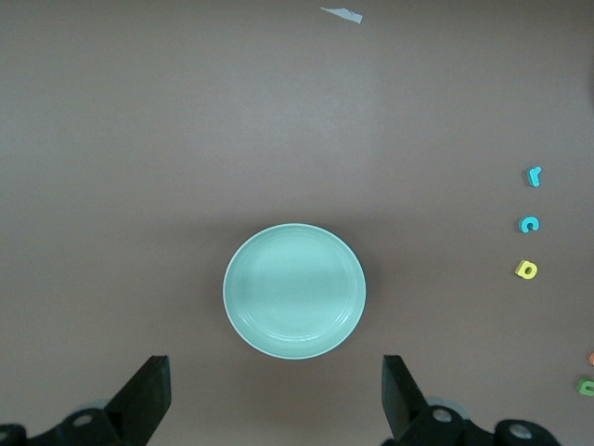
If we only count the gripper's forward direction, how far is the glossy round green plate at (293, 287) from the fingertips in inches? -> Roughly 13.7 inches.
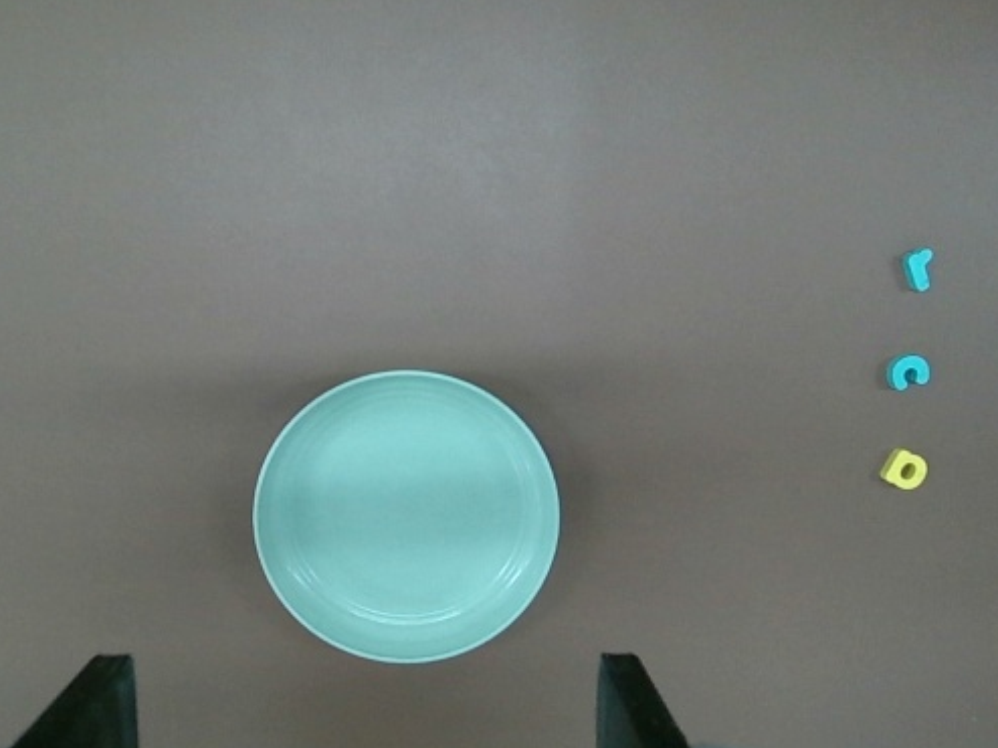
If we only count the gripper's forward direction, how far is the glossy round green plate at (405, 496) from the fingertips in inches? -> Roughly 14.0 inches.
